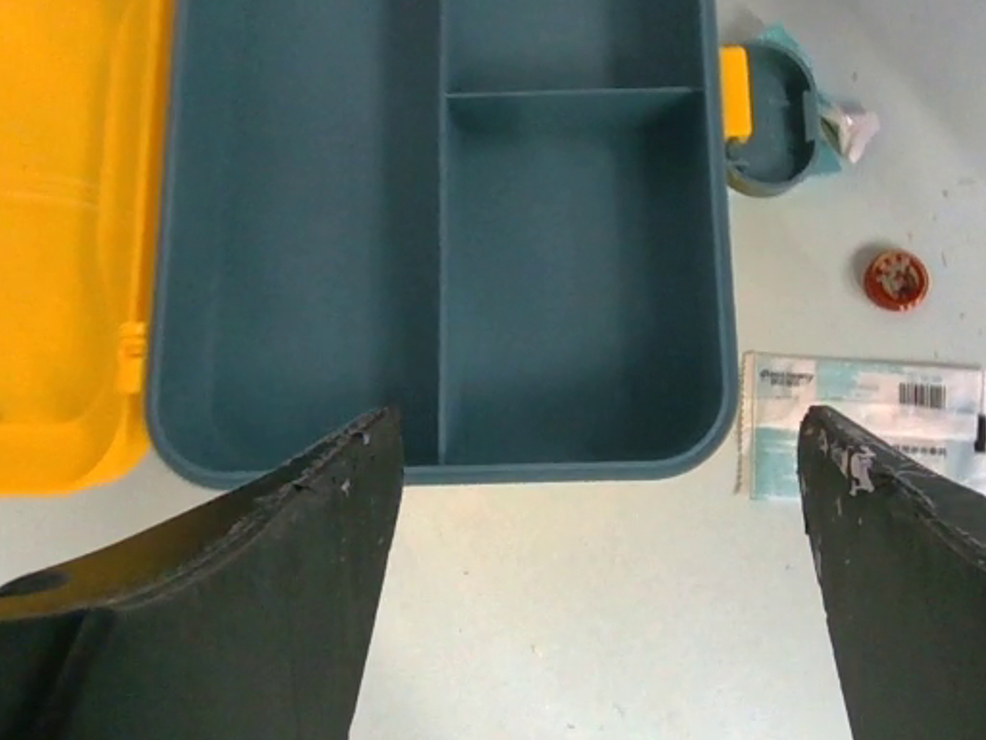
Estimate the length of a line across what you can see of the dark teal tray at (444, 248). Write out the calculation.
Actual size ≈ 15.3 cm
Edges: (166, 172), (721, 172)
Size in pixels = 721 − 166 = 555 px
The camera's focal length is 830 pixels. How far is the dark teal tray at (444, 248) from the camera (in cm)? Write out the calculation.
Depth = focal length × actual size ÷ size in pixels = 830 × 15.3 ÷ 555 = 22.9 cm
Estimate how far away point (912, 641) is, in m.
0.094
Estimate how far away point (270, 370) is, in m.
0.243
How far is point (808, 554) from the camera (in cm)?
33.4
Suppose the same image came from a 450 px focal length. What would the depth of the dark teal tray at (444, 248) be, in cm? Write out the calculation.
Depth = focal length × actual size ÷ size in pixels = 450 × 15.3 ÷ 555 = 12.4 cm
